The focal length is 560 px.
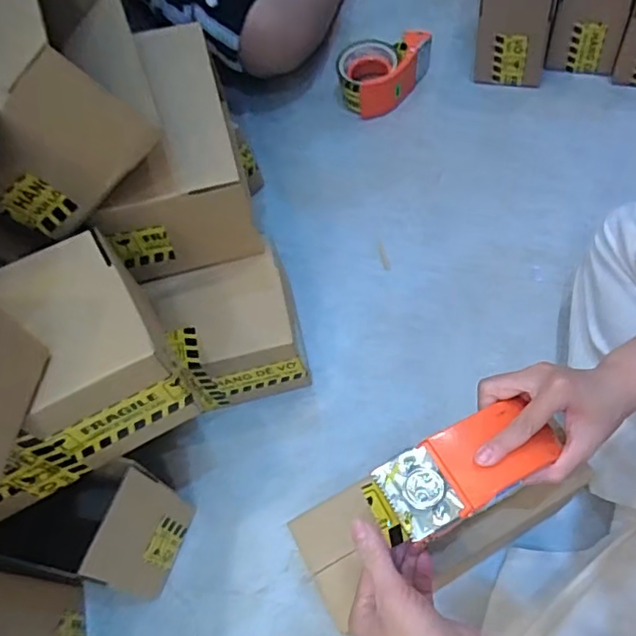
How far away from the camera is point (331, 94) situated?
1.00 m

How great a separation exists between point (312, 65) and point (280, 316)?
1.753ft

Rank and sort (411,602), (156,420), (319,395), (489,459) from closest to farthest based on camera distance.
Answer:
(411,602), (489,459), (156,420), (319,395)

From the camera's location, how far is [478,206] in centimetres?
81.3

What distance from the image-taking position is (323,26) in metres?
0.95

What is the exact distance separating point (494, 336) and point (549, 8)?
0.48 meters

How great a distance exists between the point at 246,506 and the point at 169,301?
241 millimetres

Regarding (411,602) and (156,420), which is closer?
(411,602)

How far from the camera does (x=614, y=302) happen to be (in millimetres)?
571

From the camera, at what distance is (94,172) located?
21.90 inches

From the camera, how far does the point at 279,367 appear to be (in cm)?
64.7

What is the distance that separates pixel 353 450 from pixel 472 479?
0.31 m

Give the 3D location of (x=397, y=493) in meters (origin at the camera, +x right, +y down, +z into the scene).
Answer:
(0.052, 0.115, 0.349)

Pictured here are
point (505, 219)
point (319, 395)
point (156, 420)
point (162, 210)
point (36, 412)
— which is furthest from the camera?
point (505, 219)

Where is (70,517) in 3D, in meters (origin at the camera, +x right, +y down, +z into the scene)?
(-0.267, 0.225, 0.644)

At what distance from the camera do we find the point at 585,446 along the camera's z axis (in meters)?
0.36

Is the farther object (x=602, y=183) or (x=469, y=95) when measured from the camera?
(x=469, y=95)

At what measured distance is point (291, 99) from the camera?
3.245 feet

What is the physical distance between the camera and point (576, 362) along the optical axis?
59.9 cm

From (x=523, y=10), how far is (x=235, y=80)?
432 millimetres

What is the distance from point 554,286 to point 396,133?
1.169 feet

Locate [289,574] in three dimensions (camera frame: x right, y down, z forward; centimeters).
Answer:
(-3.0, 27.8, 58.0)

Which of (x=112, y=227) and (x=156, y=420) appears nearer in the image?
(x=156, y=420)
